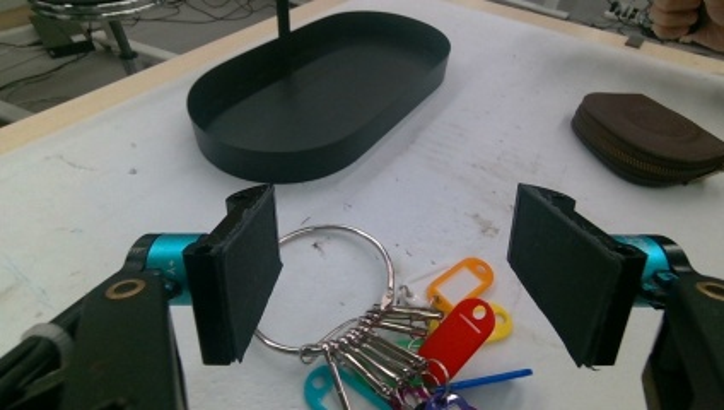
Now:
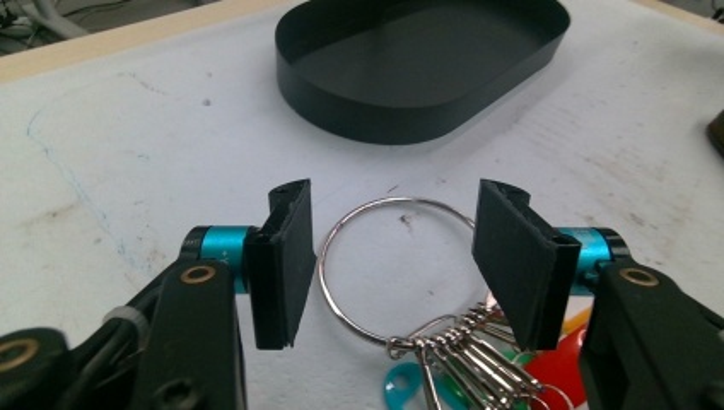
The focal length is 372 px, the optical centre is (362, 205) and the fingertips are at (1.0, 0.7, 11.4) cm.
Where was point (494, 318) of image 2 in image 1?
[388, 315]
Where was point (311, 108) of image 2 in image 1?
[229, 161]
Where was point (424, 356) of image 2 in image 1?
[330, 356]
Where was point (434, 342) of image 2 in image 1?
[338, 343]
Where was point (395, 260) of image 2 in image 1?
[309, 282]
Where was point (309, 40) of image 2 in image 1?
[225, 98]
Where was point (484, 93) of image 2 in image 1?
[383, 121]
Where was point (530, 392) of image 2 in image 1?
[418, 368]
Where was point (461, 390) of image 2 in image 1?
[364, 378]
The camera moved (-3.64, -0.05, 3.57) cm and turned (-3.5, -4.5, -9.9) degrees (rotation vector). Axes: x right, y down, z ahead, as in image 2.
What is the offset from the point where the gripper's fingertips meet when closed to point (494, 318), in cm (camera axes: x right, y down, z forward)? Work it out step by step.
In image 1: (388, 315)
Lens distortion: small
Corrected for the turn = (388, 315) rotated by (3.5, 4.5, 9.9) degrees = (400, 297)
Parallax in x = 400 − 494 = -94 px
Pixels from centre = 400 − 362 = 38 px
Depth = (focal length × move right − pixels from centre × move ahead) / parallax = (372 × (-3.64) − 38 × 3.57) / (-94) = (-1354.08 − 135.66) / (-94) = -1489.74 / (-94) = 15.8 cm
Right of the camera = (x − centre x) × depth / focal length = (494 − 362) × 15.8 / 372 = 5.6 cm
Down from the camera = (y − centre y) × depth / focal length = (318 − 205) × 15.8 / 372 = 4.8 cm
Offset = (right, down, depth) − fingertips = (5.6, 4.8, 15.8) − (1.0, 0.7, 11.4) = (4.6, 4.1, 4.4) cm
Between the fingers? no
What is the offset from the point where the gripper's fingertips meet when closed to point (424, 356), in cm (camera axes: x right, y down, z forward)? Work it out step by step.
In image 1: (330, 356)
Lens distortion: small
Corrected for the turn = (330, 356) rotated by (3.5, 4.5, 9.9) degrees = (337, 324)
Parallax in x = 337 − 424 = -87 px
Pixels from centre = 337 − 362 = -25 px
Depth = (focal length × move right − pixels from centre × move ahead) / parallax = (372 × (-3.64) − (-25) × 3.57) / (-87) = (-1354.08 − (-89.25)) / (-87) = -1264.83 / (-87) = 14.5 cm
Right of the camera = (x − centre x) × depth / focal length = (424 − 362) × 14.5 / 372 = 2.4 cm
Down from the camera = (y − centre y) × depth / focal length = (356 − 205) × 14.5 / 372 = 5.9 cm
Offset = (right, down, depth) − fingertips = (2.4, 5.9, 14.5) − (1.0, 0.7, 11.4) = (1.4, 5.2, 3.1) cm
Between the fingers? no
